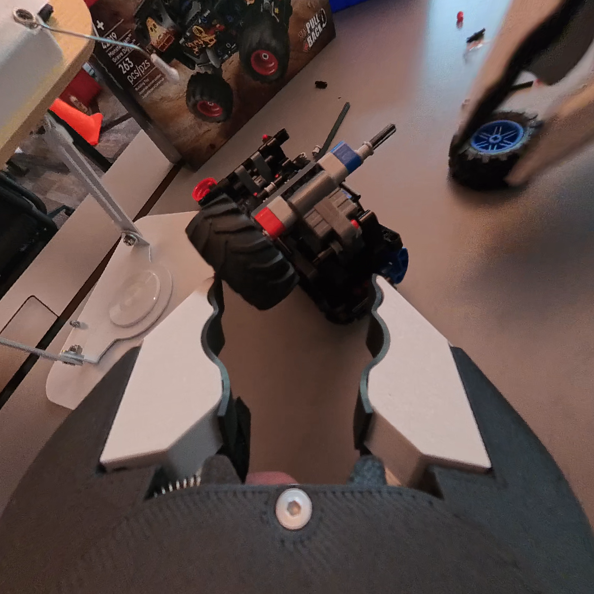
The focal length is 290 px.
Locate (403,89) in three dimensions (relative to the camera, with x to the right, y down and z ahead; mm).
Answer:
(107, -207, 299)

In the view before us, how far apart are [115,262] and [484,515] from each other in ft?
1.276

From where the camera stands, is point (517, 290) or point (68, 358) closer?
point (517, 290)

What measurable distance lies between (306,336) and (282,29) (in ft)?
1.199

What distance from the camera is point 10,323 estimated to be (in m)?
0.377

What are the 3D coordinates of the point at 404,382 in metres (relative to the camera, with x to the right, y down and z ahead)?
(0.029, 0.023, 0.077)

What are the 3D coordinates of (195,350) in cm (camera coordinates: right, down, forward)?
(-3.1, 1.6, 8.7)

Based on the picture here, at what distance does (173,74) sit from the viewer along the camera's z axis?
9.29 inches

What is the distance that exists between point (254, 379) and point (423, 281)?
139 millimetres

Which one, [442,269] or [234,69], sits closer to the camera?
[442,269]

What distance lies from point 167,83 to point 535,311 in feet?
1.251

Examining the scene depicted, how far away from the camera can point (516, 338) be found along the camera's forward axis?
0.166 metres

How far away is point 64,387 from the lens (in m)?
0.279

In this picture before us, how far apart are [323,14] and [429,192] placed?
306 mm

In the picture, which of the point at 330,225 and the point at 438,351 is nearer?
the point at 438,351

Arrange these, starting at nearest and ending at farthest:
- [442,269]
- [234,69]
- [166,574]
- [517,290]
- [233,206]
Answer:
[166,574], [233,206], [517,290], [442,269], [234,69]

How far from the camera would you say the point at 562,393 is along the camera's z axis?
147 millimetres

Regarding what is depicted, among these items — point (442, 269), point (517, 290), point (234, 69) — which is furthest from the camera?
point (234, 69)

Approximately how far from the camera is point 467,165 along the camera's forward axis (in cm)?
20.7

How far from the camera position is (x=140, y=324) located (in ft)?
0.896

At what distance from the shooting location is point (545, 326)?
0.163 metres

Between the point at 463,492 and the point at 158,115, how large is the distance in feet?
1.293

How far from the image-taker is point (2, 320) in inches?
15.23
